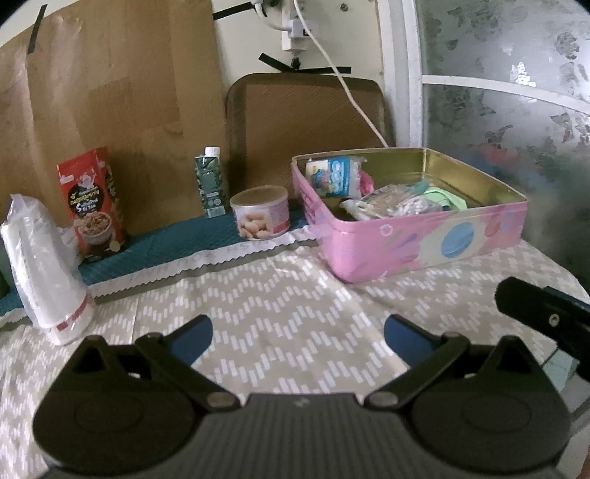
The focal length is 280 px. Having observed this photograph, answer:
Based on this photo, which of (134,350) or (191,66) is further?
(191,66)

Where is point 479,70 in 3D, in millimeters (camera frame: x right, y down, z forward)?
(363, -372, 377)

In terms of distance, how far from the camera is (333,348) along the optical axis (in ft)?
0.72

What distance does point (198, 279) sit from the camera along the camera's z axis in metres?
0.31

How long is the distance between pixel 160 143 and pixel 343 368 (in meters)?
0.50

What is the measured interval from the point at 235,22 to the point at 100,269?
531 mm

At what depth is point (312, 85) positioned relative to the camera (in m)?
0.49

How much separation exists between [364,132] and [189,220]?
1.373ft

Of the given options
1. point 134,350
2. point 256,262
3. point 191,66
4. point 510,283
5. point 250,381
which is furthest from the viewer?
point 191,66

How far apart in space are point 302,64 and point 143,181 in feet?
1.36

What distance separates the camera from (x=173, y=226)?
1.590ft

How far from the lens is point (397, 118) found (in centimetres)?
60.6

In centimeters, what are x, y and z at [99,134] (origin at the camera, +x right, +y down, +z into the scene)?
(-39.5, -23.2, 38.9)

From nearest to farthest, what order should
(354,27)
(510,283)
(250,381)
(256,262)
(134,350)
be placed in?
(134,350), (510,283), (250,381), (256,262), (354,27)

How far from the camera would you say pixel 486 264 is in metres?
0.28

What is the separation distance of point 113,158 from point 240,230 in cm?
32.6

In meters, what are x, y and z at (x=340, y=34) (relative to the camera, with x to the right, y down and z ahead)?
(0.089, -0.512, 0.488)

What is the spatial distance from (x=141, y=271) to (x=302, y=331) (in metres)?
0.25

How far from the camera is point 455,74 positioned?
0.44 metres

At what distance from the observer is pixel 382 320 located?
9.13 inches

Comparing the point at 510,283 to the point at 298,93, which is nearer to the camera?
the point at 510,283

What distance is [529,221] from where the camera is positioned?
40.4 cm

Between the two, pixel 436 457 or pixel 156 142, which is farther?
pixel 156 142
